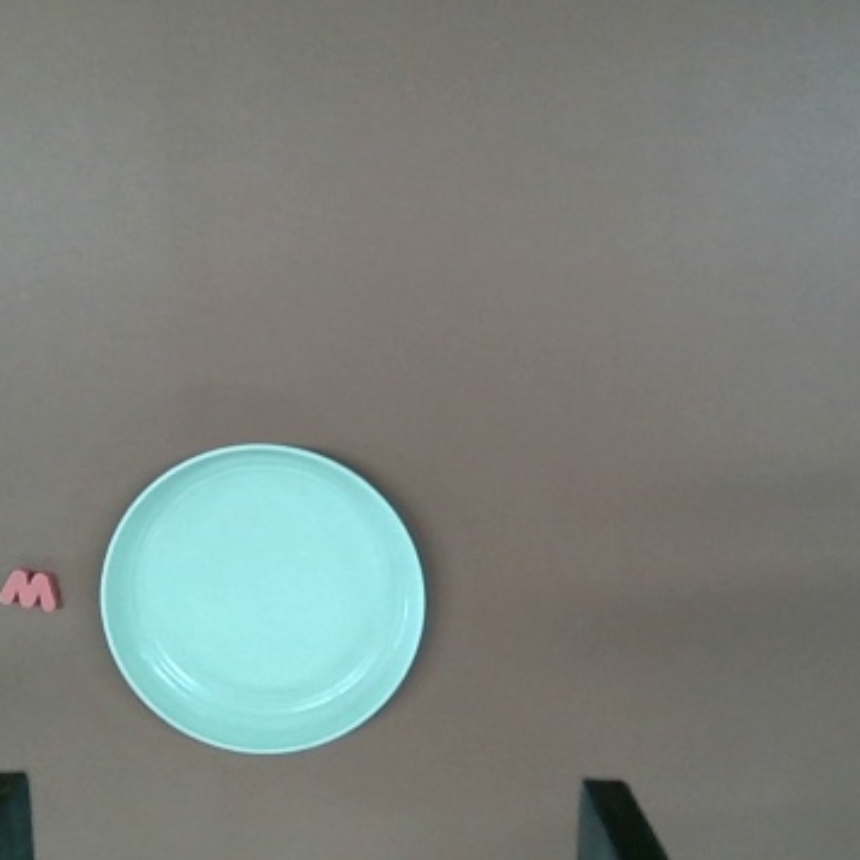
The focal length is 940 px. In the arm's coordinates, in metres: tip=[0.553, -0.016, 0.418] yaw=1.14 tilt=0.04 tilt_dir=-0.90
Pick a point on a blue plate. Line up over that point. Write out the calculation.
Blue plate: at (263, 596)
Spot straight below the gripper: (361, 457)
Error right in the image ≈ -0.063 m
Error up in the image ≈ -0.087 m
Image right, in the arm's axes = (cos(yaw), sin(yaw)) = (cos(1.14), sin(1.14)) = (0.418, 0.909)
Image up, in the arm's axes = (-sin(yaw), cos(yaw)) = (-0.909, 0.418)
Move = error right × image right + error up × image up = -0.063 × (0.418, 0.909) + (-0.087) × (-0.909, 0.418) = (0.053, -0.094) m
Target = tip + move = (0.553, -0.016) + (0.053, -0.094) = (0.606, -0.110) m
Length of the move = √(0.053² + (-0.094)²) = 0.108 m
Already lined up (within 0.02 m)? 0.108 ≥ 0.02, so no
